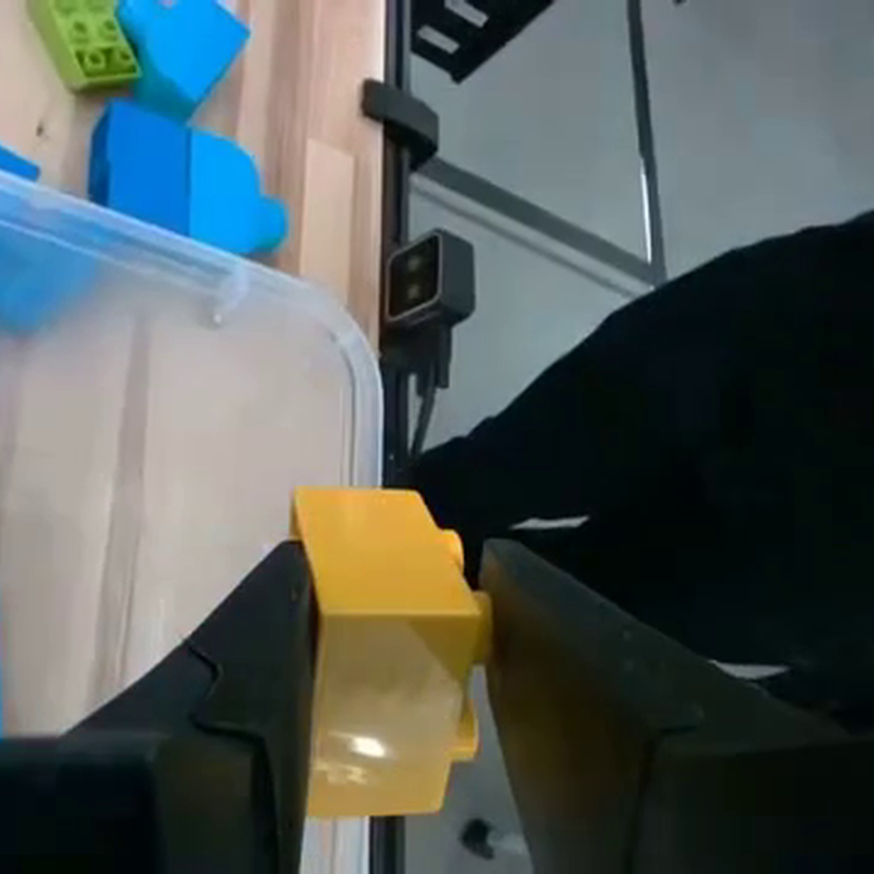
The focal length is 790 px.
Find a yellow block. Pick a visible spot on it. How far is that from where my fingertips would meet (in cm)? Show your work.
Where the fingertips would meet: pixel (405, 582), depth ≈ 11.0 cm
Yellow block: pixel (387, 637), depth ≈ 9.2 cm
Ahead = object depth - fingertip depth = 9.2 - 11.0 = -1.8 cm
Right of the fingertips ≈ -0.4 cm
Down from the fingertips ≈ 0.3 cm
Distance = √(ahead² + right² + down²) = √((-1.8)² + (-0.4)² + 0.3²) = 1.9 cm
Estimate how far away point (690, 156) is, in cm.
234.8
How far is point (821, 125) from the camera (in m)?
2.944
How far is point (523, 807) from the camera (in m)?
0.086
